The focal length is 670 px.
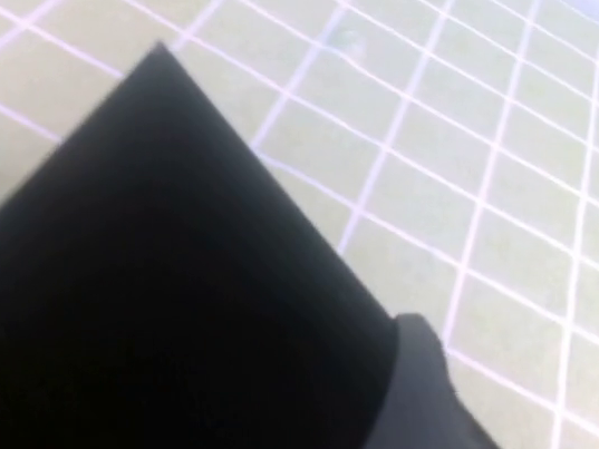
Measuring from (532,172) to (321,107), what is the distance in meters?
0.105

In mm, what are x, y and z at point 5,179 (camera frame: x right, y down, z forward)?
(-92, -14, 216)

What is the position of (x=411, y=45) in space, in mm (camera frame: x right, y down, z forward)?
(56, -89, 340)

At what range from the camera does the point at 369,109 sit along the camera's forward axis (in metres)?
0.300

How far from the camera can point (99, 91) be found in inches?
9.94

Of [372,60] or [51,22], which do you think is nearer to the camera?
[51,22]

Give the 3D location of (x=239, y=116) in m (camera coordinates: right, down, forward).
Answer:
(-0.024, -0.043, 0.269)

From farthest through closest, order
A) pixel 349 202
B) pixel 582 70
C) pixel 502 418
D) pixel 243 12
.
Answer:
pixel 582 70 → pixel 243 12 → pixel 349 202 → pixel 502 418

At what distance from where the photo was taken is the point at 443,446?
74 mm

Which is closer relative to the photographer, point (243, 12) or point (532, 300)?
point (532, 300)

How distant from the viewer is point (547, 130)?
1.106 ft

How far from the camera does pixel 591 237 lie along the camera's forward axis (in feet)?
0.987

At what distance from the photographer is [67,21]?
26.9 centimetres

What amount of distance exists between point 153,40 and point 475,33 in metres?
0.179

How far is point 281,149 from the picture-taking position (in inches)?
10.49

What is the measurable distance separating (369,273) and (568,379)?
0.274 feet

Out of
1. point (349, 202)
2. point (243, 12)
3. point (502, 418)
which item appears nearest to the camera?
point (502, 418)

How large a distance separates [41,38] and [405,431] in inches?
9.09

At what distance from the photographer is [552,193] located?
1.018ft

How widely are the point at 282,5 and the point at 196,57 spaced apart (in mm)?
64

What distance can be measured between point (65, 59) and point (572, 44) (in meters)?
0.283

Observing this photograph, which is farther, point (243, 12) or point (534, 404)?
point (243, 12)

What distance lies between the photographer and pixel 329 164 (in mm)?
271
